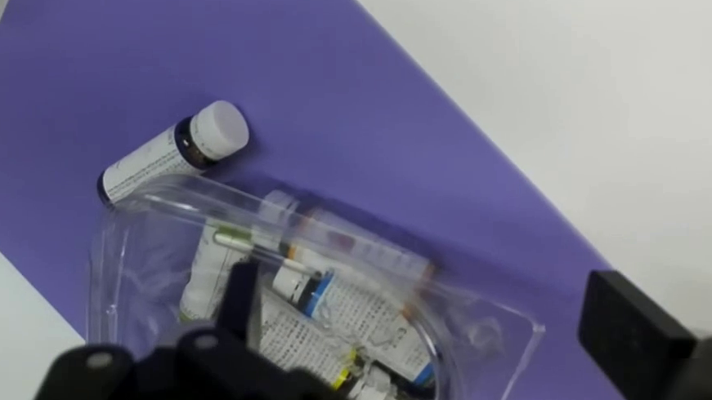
(1) Depth estimate for the loose bottle, please. Measure in centimetres. Leave out the unit. It may not be in the frame, in which case answer "None".
Solution: 24.6
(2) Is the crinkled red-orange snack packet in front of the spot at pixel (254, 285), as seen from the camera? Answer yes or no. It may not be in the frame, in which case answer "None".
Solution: None
